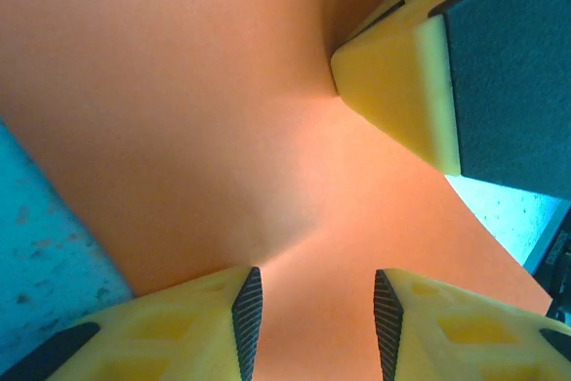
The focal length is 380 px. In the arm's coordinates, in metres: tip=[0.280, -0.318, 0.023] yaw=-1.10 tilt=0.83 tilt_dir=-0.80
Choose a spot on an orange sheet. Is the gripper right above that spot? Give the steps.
Orange sheet: at (168, 39)
Going straight down, the gripper lands at: (281, 265)
Error right in the picture ≈ -0.026 m
Error up in the picture ≈ 0.058 m
Picture right, in the arm's axes = (cos(yaw), sin(yaw)) = (cos(-1.10), sin(-1.10)) = (0.454, -0.891)
Picture up, in the arm's axes = (-sin(yaw), cos(yaw)) = (0.891, 0.454)
Move = error right × picture right + error up × picture up = -0.026 × (0.454, -0.891) + 0.058 × (0.891, 0.454) = (0.040, 0.049) m
New position = tip + move = (0.280, -0.318) + (0.040, 0.049) = (0.320, -0.269) m
Distance to move = √(0.040² + 0.049²) = 0.063 m
Lined up (within 0.02 m)? 0.063 ≥ 0.02, so no
